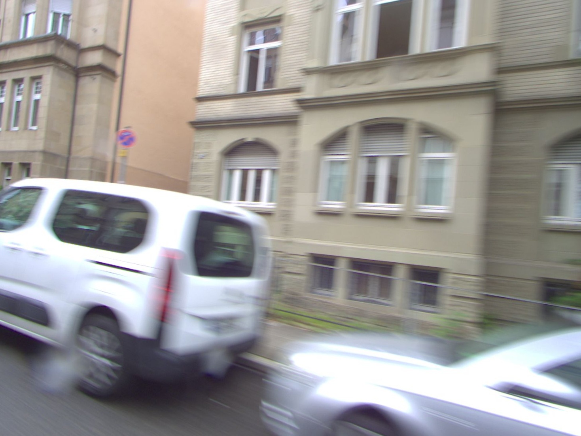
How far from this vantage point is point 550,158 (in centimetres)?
829

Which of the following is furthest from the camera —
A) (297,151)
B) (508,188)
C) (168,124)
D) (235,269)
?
(168,124)

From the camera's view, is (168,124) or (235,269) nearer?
(235,269)

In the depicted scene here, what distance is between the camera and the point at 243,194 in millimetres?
14210

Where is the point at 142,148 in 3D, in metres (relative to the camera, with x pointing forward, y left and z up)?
(16.81, 6.29, 2.86)

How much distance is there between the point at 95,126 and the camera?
1474 centimetres

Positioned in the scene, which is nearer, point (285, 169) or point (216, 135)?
point (285, 169)

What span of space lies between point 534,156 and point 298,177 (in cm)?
516

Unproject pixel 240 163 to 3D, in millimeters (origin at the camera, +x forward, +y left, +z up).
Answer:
(11995, 1523, 1604)

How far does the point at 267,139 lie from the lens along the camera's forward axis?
11307 mm

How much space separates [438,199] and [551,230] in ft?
7.66

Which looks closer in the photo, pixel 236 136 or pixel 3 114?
pixel 236 136

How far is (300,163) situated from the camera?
964 cm

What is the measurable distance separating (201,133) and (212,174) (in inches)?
54.2

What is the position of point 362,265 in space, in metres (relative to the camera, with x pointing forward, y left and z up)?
(9.09, -1.70, -1.07)

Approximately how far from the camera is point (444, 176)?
331 inches

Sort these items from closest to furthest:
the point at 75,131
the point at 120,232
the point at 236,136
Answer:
1. the point at 120,232
2. the point at 236,136
3. the point at 75,131

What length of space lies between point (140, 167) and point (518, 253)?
14.3m

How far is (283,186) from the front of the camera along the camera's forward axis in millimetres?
10951

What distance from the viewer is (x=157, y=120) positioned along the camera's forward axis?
688 inches

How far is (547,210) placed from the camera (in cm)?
828

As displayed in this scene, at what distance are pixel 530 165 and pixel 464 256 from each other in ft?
8.28

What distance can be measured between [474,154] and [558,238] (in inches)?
98.7
